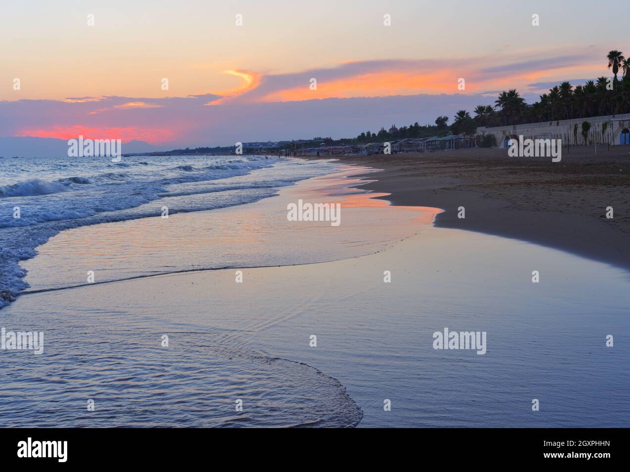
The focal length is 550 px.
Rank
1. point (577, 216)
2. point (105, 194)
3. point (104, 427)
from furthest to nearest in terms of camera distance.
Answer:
1. point (105, 194)
2. point (577, 216)
3. point (104, 427)

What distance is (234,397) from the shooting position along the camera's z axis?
14.4ft

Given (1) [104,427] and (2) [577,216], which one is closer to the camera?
(1) [104,427]

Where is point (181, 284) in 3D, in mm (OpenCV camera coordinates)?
(-2048, 747, 8495)

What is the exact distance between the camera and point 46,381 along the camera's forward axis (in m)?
4.85

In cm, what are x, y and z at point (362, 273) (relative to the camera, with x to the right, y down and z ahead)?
(76, 60, 891)

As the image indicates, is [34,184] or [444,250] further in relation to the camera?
[34,184]

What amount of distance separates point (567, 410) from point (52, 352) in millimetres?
4733

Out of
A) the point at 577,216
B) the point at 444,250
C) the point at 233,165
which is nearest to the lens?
the point at 444,250

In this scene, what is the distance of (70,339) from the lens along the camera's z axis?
600 cm

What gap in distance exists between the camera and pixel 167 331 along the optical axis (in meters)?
6.19

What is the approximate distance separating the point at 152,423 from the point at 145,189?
3004cm

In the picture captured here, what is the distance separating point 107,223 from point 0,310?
10069 mm

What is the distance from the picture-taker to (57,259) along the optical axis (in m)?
10.9

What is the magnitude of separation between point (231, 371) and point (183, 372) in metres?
0.43

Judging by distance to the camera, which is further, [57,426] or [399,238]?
[399,238]

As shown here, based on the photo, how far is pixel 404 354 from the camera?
17.2ft

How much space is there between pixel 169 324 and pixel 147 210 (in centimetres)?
1510

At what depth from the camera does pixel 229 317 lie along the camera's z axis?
6.67 meters

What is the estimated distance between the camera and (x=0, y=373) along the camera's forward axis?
5.08 m

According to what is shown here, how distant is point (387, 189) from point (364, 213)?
10.0 m

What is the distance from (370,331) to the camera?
5.98 meters
